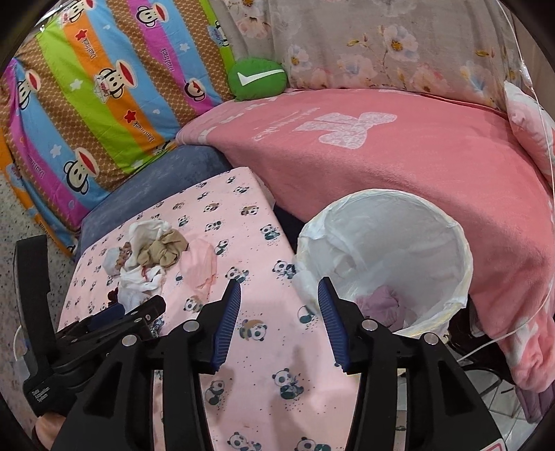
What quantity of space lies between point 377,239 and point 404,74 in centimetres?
78.3

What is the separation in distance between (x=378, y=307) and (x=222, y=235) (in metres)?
0.326

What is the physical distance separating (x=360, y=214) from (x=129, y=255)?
0.431 m

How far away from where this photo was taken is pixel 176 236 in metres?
0.336

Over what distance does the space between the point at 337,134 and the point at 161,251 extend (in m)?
0.441

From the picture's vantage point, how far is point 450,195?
0.258 m

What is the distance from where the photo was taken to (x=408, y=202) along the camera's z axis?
30.6 cm

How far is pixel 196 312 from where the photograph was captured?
26.9 centimetres

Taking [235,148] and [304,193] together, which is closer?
[304,193]

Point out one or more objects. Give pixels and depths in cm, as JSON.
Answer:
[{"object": "pink blanket", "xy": [398, 167], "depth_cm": 32.2}, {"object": "white lined basket", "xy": [384, 256], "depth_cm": 40.5}, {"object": "lilac cloth", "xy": [380, 305], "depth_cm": 37.4}, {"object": "white tick", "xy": [245, 79], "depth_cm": 100.6}]

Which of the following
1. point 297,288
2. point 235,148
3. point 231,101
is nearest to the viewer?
point 297,288

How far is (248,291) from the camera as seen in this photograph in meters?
0.275

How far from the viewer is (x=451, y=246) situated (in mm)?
243

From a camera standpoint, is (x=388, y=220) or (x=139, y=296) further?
(x=388, y=220)

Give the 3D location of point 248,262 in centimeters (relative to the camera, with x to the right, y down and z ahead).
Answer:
(-4.4, 4.2, 31.0)

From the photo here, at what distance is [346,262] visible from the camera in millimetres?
405

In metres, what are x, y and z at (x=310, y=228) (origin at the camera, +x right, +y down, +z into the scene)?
(0.045, -0.008, 0.300)

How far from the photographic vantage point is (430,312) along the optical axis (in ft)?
0.718
